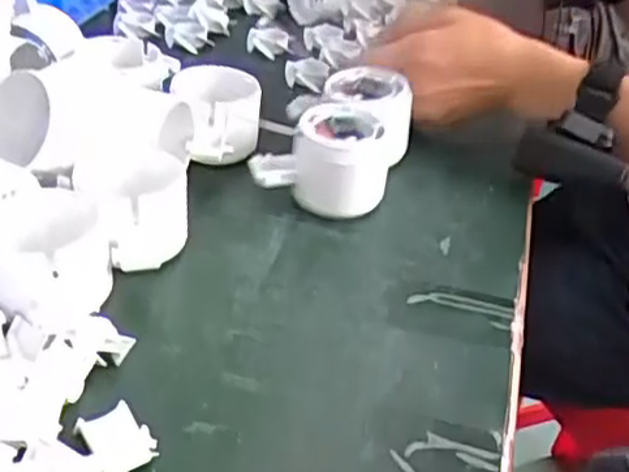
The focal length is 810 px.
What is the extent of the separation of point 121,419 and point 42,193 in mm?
137

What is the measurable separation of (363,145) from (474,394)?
0.552ft

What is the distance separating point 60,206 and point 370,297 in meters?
0.169

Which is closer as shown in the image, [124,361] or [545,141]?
[124,361]

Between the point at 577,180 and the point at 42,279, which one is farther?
the point at 577,180

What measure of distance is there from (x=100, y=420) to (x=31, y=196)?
0.442 ft

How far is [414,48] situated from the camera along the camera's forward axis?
0.550m

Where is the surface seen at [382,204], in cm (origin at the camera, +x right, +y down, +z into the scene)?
(4.2, -2.0, 50.3)

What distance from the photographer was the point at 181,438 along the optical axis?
352mm

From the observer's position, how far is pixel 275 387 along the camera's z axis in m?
0.379

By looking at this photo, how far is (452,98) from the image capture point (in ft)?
1.846

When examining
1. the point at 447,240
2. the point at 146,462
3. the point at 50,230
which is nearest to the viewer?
the point at 146,462

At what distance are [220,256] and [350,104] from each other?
0.440 ft

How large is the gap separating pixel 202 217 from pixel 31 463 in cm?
20.5

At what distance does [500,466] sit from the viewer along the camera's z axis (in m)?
0.353

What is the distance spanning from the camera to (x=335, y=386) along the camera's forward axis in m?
0.383

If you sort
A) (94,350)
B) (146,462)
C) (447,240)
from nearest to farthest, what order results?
(146,462) → (94,350) → (447,240)

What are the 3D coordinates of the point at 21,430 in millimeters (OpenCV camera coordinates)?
(-119, 79, 329)

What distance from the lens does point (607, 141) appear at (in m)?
0.526

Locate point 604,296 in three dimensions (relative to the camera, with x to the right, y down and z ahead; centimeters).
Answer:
(26.4, 5.5, 72.9)

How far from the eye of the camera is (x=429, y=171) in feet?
1.853

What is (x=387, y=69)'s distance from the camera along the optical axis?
566 millimetres

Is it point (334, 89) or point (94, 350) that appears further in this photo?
point (334, 89)
